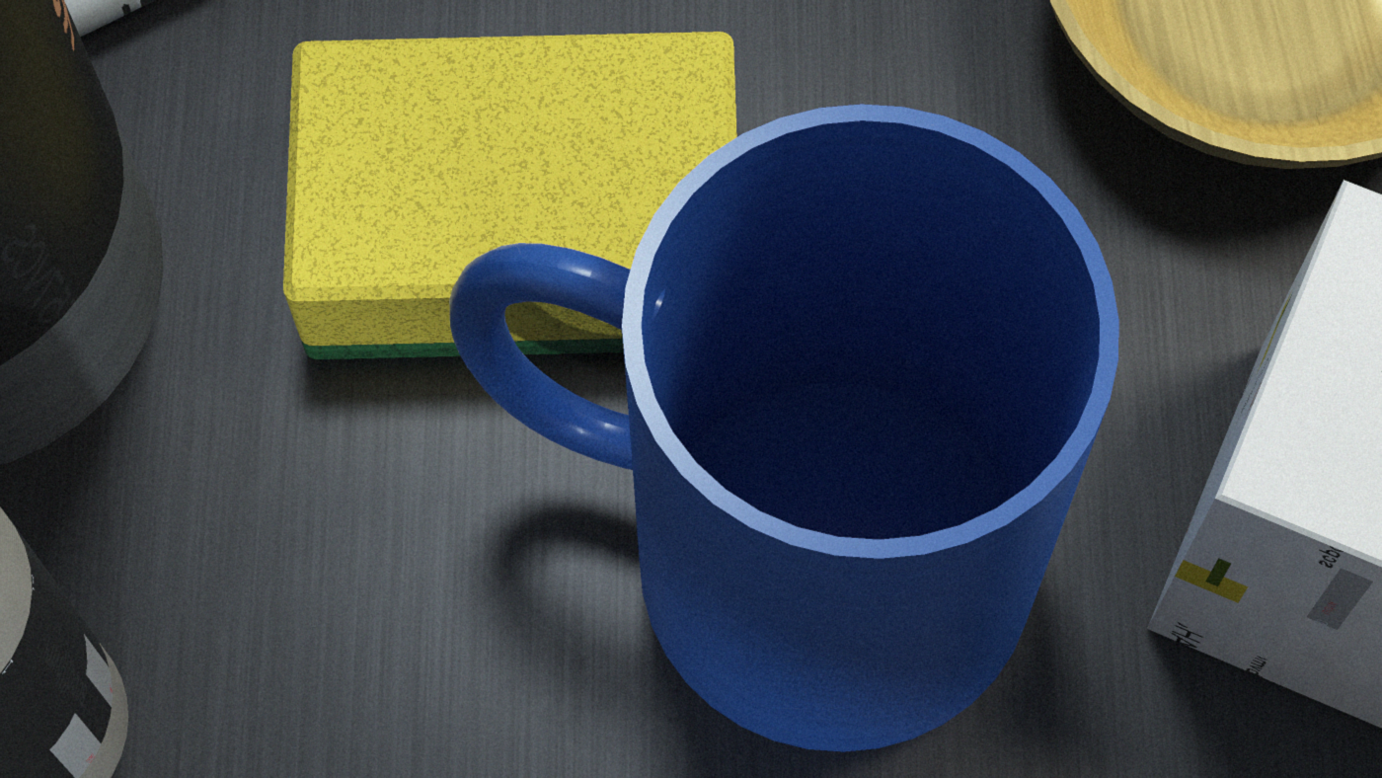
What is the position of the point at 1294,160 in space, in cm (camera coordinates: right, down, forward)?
(11.9, -4.5, 51.1)

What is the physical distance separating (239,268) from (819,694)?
0.160m

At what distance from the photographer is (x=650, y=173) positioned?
1.676 ft

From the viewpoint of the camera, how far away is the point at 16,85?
0.433 m

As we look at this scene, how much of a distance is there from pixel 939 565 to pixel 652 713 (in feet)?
0.382

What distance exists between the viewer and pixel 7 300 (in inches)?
18.50

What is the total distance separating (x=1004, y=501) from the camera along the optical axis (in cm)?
51.3

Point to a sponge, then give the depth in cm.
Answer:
[482,173], 51.1 cm

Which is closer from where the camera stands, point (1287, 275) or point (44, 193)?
point (44, 193)

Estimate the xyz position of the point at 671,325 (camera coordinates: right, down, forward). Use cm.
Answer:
(-0.3, -1.1, 45.0)

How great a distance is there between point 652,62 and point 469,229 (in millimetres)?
52

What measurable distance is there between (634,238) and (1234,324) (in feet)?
0.415

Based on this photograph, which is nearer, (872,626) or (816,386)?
(872,626)

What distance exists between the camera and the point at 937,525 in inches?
20.13

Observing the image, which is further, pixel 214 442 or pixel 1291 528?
pixel 214 442

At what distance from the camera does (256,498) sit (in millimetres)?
519

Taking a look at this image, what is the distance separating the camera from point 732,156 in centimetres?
41.9

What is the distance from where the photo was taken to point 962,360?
492 mm
